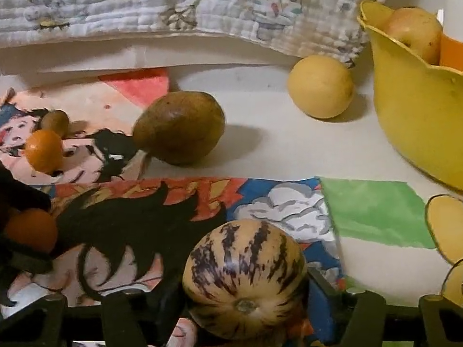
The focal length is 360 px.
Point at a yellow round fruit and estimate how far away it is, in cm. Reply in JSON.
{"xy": [320, 86], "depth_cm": 28.7}
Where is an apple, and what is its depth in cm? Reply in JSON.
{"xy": [414, 33], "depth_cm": 22.7}
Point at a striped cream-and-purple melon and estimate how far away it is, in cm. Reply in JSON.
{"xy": [245, 280], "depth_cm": 11.7}
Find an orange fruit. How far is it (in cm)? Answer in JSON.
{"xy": [29, 230], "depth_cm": 17.1}
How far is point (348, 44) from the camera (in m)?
0.299
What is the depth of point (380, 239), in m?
0.201
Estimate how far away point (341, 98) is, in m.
0.288
